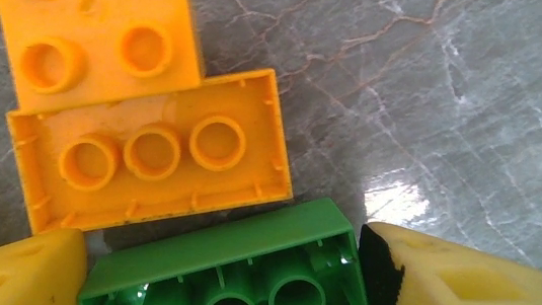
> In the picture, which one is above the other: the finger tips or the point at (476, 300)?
the finger tips
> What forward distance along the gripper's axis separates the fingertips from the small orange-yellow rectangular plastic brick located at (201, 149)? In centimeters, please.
1.2 cm
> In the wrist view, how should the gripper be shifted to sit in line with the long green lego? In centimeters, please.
1.0 cm to the right, then 0.1 cm down
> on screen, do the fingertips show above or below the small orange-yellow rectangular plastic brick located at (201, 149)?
below
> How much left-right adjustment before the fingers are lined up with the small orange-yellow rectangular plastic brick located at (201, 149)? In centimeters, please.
0.6 cm to the left
